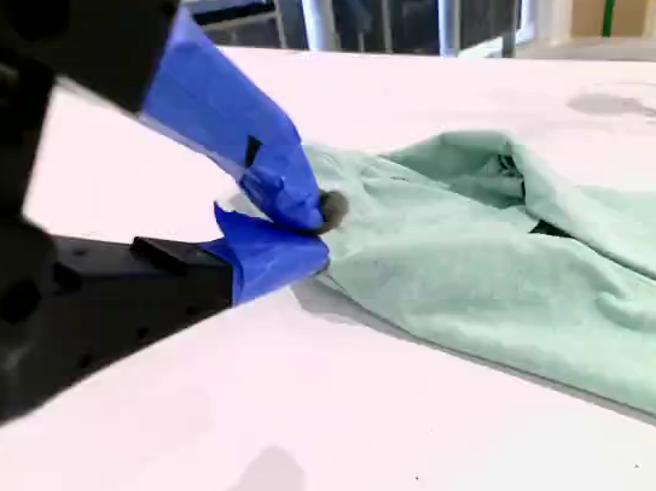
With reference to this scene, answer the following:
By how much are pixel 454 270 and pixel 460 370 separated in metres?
0.040

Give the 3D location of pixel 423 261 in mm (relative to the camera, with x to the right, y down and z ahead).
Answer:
(36, 6, 190)

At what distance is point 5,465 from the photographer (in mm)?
160

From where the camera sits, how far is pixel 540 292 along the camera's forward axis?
17.6 cm

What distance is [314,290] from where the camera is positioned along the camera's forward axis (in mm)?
225

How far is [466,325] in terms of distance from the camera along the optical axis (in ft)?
0.588

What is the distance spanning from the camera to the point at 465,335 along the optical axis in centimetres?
17.6

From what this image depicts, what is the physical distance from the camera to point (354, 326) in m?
0.198

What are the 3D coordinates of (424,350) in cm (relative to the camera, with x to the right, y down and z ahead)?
(3.4, 4.1, 18.1)

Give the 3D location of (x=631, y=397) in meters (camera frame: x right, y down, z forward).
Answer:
(0.088, 0.049, 0.146)

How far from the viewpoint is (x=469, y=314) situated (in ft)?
0.597

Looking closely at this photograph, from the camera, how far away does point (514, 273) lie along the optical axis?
0.180 meters

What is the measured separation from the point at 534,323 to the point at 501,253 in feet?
0.096

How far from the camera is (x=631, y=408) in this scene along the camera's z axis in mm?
148
